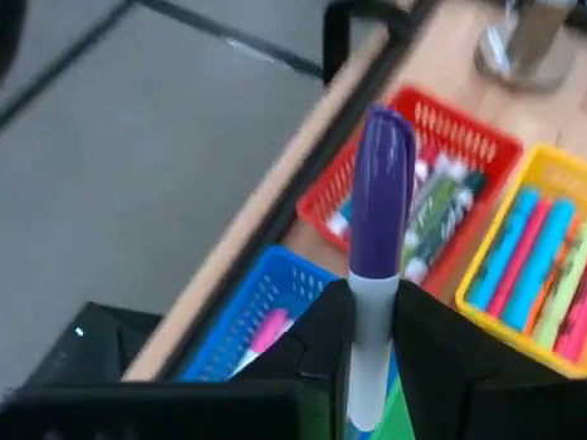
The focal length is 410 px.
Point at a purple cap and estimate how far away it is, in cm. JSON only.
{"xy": [386, 152], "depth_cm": 8.8}
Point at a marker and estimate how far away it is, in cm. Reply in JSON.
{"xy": [562, 211], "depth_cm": 31.6}
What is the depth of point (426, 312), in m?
0.084
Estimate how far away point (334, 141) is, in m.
0.364
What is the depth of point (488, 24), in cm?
45.3
